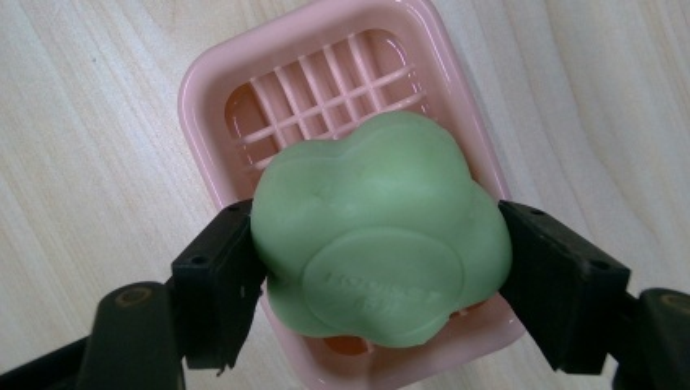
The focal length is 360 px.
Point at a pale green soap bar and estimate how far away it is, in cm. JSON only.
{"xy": [379, 231], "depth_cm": 6.9}
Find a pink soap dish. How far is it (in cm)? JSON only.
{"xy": [350, 60], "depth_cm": 11.4}
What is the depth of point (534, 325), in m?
0.079
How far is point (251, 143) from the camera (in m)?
0.119
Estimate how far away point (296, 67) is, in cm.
11.5
